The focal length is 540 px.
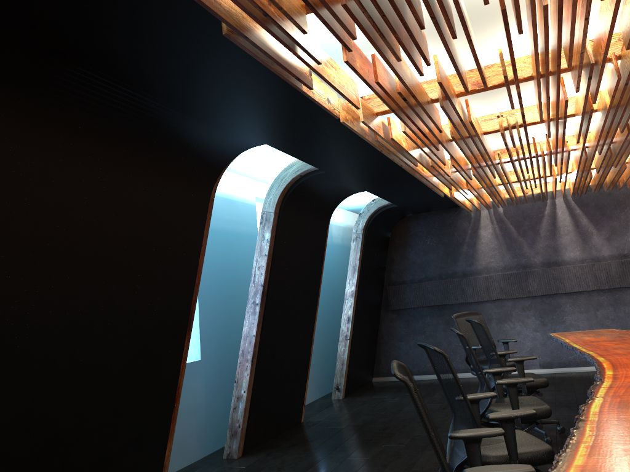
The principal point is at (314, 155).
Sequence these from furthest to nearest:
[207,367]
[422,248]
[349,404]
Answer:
[422,248]
[349,404]
[207,367]

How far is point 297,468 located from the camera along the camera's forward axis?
5.36 meters

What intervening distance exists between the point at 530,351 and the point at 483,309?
102cm

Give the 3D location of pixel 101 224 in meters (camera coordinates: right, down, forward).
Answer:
(-1.56, 0.50, 3.95)

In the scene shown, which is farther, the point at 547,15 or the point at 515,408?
the point at 515,408

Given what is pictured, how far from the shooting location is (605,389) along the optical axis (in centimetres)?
354

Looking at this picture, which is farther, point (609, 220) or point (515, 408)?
point (609, 220)

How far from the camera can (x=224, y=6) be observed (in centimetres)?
262

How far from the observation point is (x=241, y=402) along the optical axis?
607cm

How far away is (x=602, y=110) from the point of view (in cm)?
496

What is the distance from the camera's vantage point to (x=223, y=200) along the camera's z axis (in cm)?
765

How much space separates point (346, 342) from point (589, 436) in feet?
22.4

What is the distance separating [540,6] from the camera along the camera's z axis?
2.96 m

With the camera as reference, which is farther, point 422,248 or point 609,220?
point 422,248

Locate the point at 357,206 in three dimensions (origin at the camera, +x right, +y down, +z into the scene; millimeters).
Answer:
(957, 1143, 12072)

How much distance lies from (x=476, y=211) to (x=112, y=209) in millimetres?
7771

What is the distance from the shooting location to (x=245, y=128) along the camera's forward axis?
4539 millimetres

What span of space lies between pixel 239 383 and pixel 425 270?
17.2ft

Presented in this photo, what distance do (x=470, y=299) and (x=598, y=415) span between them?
730cm

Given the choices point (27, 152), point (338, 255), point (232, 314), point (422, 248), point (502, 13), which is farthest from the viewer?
point (338, 255)

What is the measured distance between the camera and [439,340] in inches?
396

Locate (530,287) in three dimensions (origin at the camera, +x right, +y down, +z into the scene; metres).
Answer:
(3.84, 2.36, 9.62)

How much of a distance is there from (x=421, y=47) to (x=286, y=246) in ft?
13.4
